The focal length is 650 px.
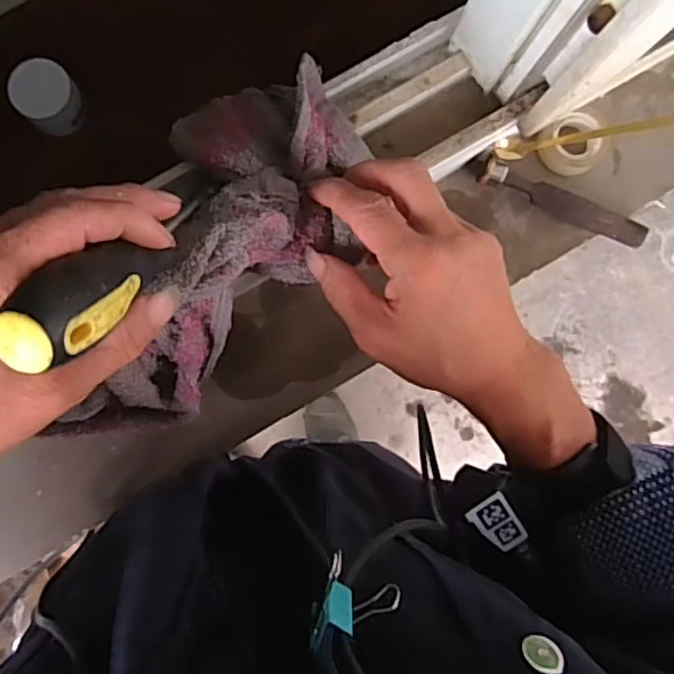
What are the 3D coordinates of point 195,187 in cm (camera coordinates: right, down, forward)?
(-8.2, -8.7, 38.0)

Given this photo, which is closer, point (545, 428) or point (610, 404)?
point (545, 428)

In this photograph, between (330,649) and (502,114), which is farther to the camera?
(502,114)

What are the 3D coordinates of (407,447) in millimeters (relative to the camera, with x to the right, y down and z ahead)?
(140, 221, 1311)

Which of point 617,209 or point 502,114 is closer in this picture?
point 502,114

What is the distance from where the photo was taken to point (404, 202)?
1.135 ft

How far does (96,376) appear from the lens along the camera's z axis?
0.885ft

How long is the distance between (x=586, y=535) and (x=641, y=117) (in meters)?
0.288

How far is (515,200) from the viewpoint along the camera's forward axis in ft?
1.470

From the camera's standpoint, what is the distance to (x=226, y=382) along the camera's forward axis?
45.7 centimetres

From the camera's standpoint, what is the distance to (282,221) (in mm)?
341

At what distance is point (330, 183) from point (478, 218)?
0.457 feet

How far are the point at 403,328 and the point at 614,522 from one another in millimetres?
149

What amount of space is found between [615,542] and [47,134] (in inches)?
27.11

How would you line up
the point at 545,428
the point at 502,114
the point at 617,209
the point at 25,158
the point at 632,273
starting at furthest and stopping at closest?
1. the point at 632,273
2. the point at 25,158
3. the point at 617,209
4. the point at 502,114
5. the point at 545,428

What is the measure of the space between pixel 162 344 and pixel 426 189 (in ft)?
0.547

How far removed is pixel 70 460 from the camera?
0.426m

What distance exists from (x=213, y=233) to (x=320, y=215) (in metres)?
0.076

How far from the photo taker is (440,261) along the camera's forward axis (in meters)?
0.325

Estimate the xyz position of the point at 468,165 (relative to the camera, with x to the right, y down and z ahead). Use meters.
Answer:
(0.090, -0.118, 0.449)

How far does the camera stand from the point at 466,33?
1.269 ft

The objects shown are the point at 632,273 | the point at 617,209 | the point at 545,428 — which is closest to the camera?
the point at 545,428

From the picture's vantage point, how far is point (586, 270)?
137.1 centimetres
